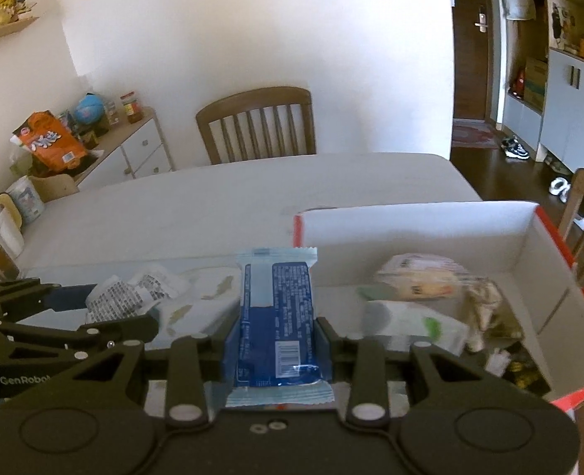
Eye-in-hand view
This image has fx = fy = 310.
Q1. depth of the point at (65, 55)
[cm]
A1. about 93.5 cm

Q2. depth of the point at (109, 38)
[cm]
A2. about 95.3 cm

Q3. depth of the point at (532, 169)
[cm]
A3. about 184.3 cm

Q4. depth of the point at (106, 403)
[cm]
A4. about 4.9 cm

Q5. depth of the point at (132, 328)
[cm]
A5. about 14.4 cm

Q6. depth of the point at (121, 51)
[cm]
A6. about 100.1 cm

